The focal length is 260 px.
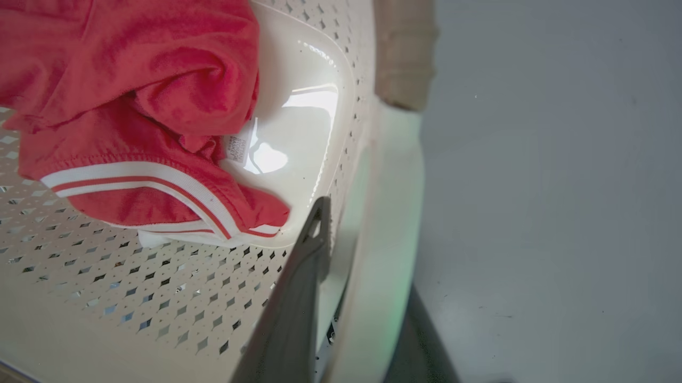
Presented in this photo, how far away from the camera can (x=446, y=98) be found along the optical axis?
0.412 m

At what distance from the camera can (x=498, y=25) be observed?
1.249ft

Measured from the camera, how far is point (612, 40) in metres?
0.368

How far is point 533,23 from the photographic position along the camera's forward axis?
374 millimetres

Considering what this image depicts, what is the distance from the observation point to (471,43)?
0.392 meters

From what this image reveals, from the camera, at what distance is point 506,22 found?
0.378 m

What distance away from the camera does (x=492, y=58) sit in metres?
0.395

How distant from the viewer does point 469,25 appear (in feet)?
1.261

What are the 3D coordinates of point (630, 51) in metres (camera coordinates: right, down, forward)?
(0.436, -0.208, 0.370)

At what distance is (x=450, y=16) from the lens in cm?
38.3
